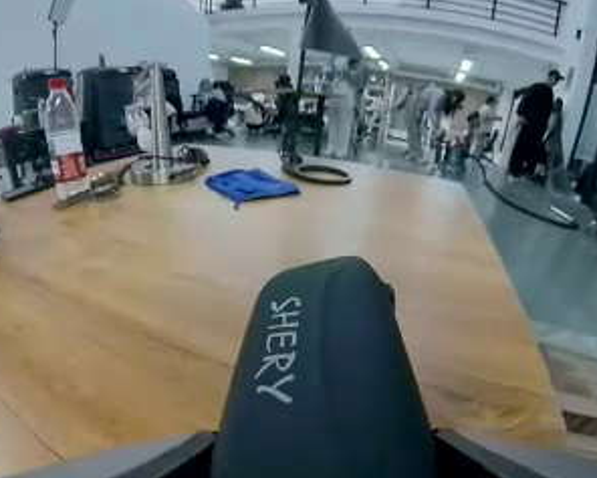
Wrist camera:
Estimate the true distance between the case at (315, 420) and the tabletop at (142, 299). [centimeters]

24.0

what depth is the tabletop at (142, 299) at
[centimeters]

26.7

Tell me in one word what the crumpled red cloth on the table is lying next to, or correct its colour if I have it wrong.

Blue

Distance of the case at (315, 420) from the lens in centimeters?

8.1

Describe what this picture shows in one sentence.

A dark case-like object with white lettering is in the foreground over a wooden table holding a bottle, a cloth and a metal stand, with people working in a large bright room behind it.

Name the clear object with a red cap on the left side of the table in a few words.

A plastic bottle

